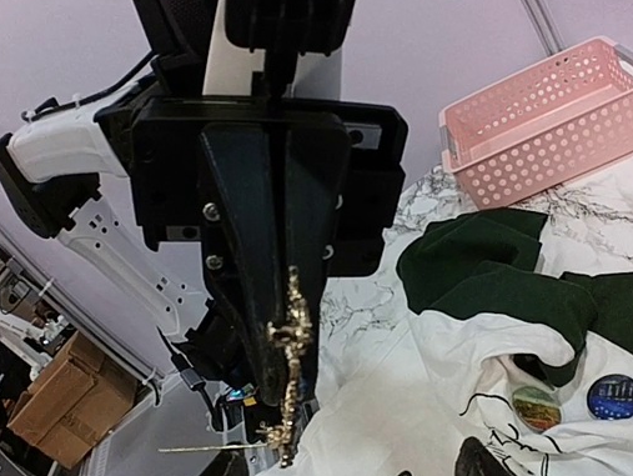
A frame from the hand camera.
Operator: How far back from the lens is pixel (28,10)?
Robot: 0.50 meters
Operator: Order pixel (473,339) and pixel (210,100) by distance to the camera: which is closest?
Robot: pixel (210,100)
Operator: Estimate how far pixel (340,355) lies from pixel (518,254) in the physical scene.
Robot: 0.24 meters
